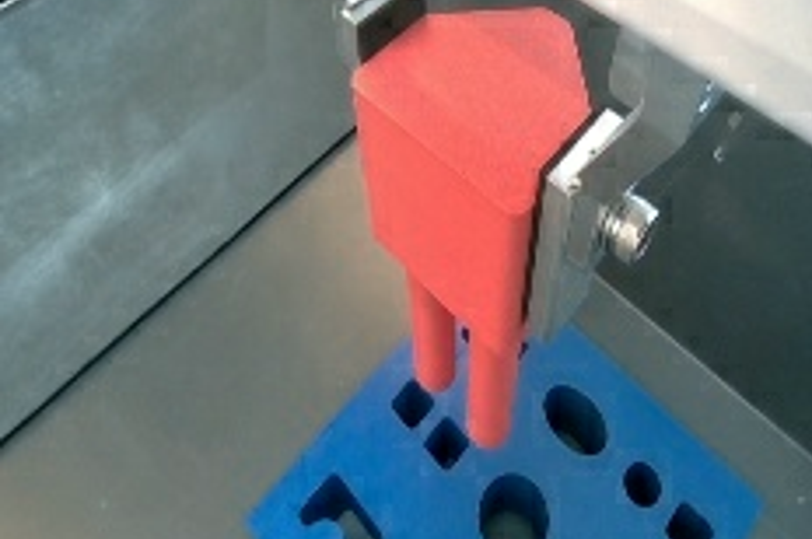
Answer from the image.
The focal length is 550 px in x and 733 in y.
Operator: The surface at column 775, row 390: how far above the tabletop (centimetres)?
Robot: 2.3
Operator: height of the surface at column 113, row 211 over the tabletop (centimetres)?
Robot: 5.1
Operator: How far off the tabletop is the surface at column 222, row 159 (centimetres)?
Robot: 3.8
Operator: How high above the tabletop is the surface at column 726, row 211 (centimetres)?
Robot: 10.2
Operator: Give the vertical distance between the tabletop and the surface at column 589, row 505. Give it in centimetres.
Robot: 4.8
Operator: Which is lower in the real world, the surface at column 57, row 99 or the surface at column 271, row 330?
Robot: surface at column 271, row 330
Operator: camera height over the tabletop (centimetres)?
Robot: 37.3
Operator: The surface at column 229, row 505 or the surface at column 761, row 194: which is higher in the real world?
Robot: surface at column 761, row 194
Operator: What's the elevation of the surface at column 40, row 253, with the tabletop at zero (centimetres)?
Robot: 5.7
